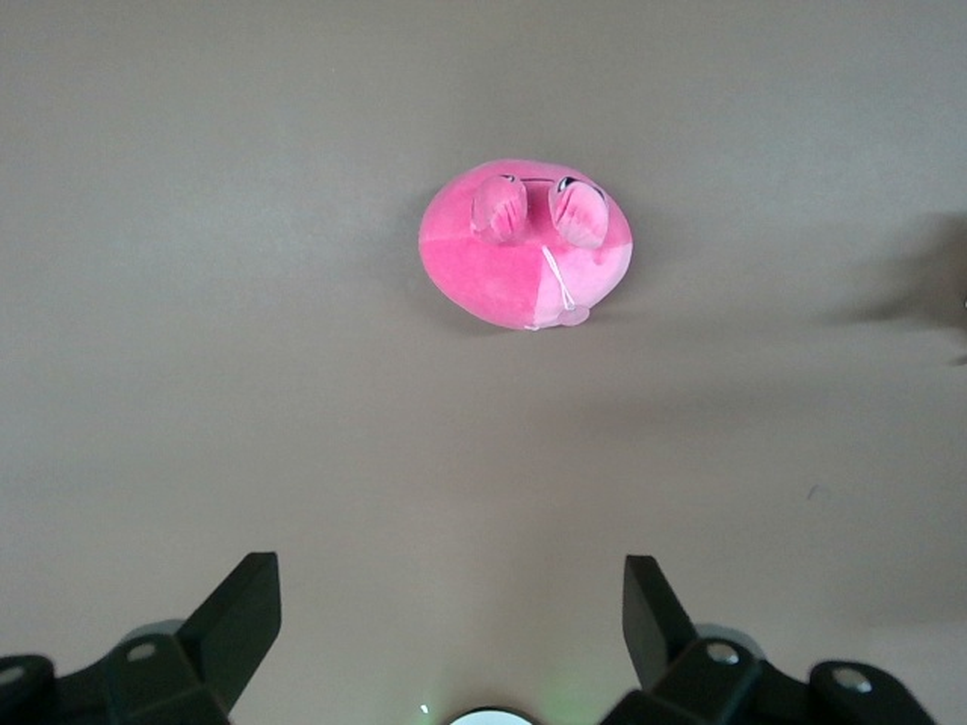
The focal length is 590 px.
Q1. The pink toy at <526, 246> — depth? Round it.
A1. 46 cm.

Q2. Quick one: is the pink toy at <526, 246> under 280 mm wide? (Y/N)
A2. Y.

